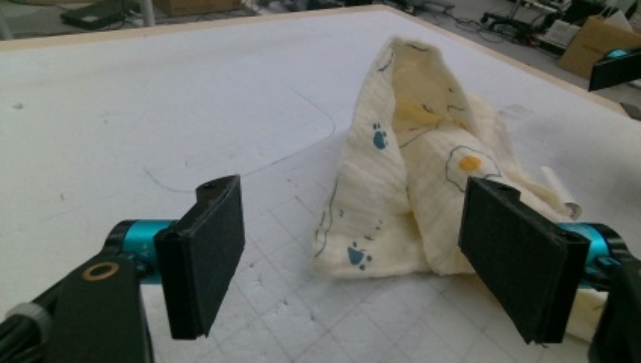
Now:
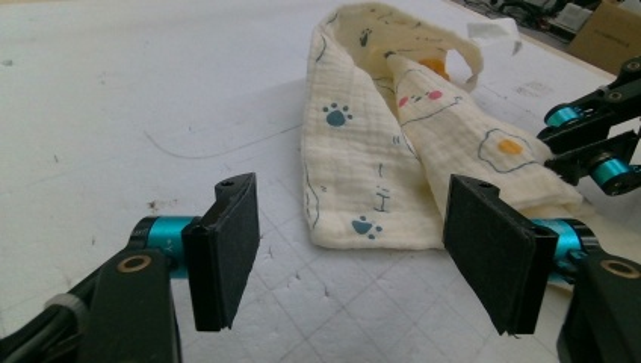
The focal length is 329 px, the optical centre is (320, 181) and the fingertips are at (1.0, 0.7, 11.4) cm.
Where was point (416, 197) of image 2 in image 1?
[400, 224]
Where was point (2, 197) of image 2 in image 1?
[13, 235]
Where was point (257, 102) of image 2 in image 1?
[250, 135]
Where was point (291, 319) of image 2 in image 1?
[278, 344]
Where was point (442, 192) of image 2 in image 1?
[424, 218]
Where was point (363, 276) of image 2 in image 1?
[347, 300]
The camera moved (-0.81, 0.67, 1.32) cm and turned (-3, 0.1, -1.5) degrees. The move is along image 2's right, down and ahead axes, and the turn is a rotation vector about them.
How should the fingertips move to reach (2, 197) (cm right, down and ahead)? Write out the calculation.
Match in image 1: (13, 235)
Lens distortion: small
With the camera's turn undone = (13, 235) rotated by (3, -0.1, 1.5) degrees = (13, 210)
Shift in y = 210 - 197 = 13 px
Pixels from centre = 210 - 181 = 29 px
Depth = (focal length × move down - pixels from centre × move ahead) / shift = (329 × 0.67 - 29 × 1.32) / 13 = (220.43 - 38.28) / 13 = 182.15 / 13 = 14.0 cm
Right of the camera ≈ -13.7 cm
Down from the camera ≈ 0.7 cm
Offset = (right, down, depth) - fingertips = (-13.7, 0.7, 14.0) - (1.0, 0.7, 11.4) = (-14.7, 0.0, 2.6) cm
Between the fingers? no
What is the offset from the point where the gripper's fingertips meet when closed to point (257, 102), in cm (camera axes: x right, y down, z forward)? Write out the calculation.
Match in image 1: (250, 135)
Lens distortion: small
With the camera's turn undone = (250, 135) rotated by (3, -0.1, 1.5) degrees = (250, 115)
Shift in y = 115 - 102 = 13 px
Pixels from centre = 115 - 181 = -66 px
Depth = (focal length × move down - pixels from centre × move ahead) / shift = (329 × 0.67 - (-66) × 1.32) / 13 = (220.43 - (-87.12)) / 13 = 307.55 / 13 = 23.7 cm
Right of the camera = (x - centre x) × depth / focal length = (257 - 320) × 23.7 / 329 = -4.5 cm
Down from the camera = (y - centre y) × depth / focal length = (102 - 181) × 23.7 / 329 = -5.7 cm
Offset = (right, down, depth) - fingertips = (-4.5, -5.7, 23.7) - (1.0, 0.7, 11.4) = (-5.5, -6.4, 12.3) cm
Between the fingers? no
